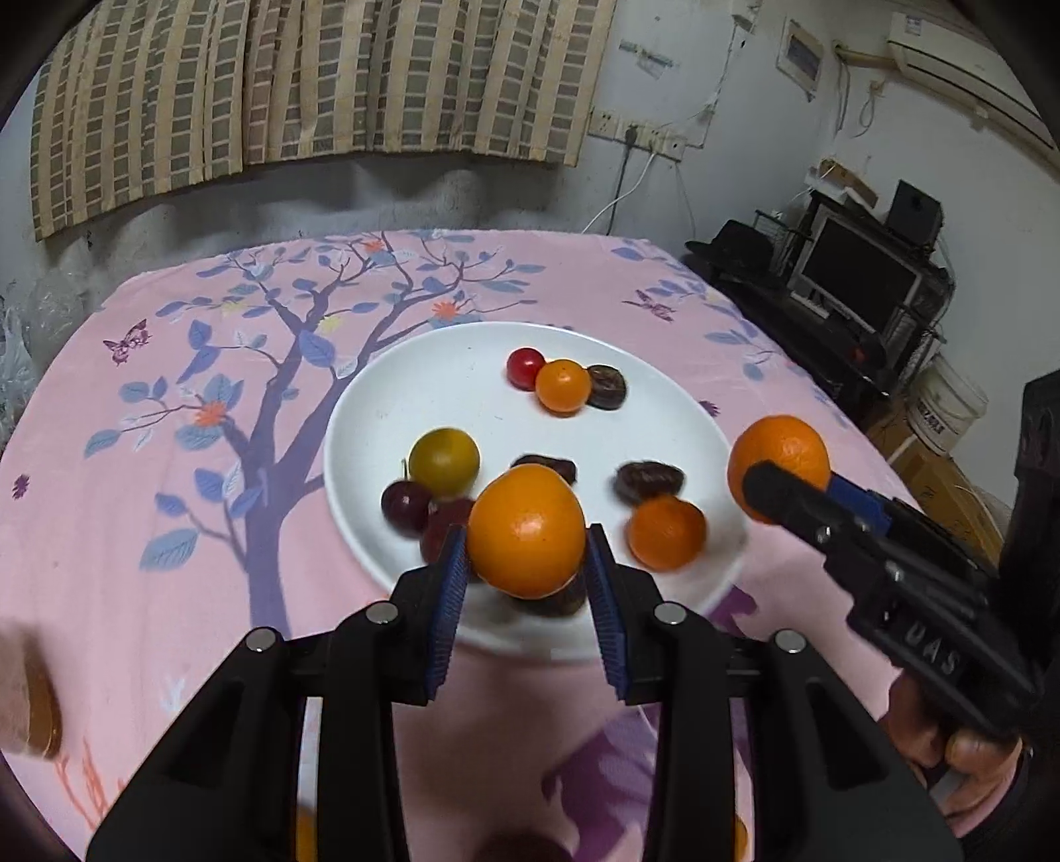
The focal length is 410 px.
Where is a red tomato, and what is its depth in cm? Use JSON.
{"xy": [525, 367], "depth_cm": 29.2}
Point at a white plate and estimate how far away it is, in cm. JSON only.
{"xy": [424, 385], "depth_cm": 27.7}
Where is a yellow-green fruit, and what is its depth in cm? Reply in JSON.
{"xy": [444, 463], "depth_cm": 19.9}
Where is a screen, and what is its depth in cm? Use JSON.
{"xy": [855, 272], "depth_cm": 95.7}
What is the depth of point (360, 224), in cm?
83.7
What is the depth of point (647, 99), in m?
0.807
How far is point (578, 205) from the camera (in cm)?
99.8
